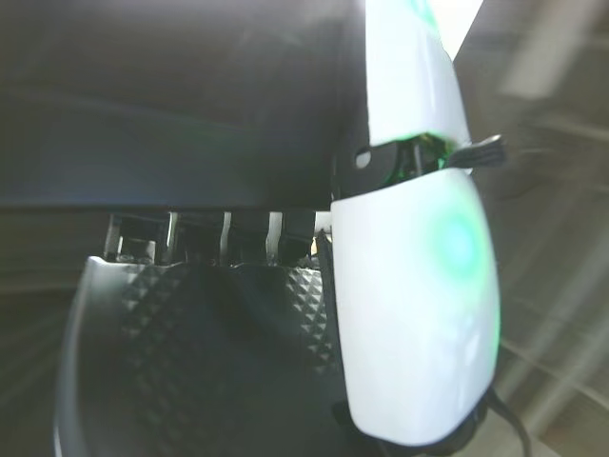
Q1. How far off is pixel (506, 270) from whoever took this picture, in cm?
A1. 229.2

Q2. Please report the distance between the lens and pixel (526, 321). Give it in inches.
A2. 89.7

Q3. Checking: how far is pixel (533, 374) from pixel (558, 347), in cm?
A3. 24.8

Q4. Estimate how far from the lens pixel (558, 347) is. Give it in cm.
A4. 201.4

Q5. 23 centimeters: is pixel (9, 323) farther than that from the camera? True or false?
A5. true

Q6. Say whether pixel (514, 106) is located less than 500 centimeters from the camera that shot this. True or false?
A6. true

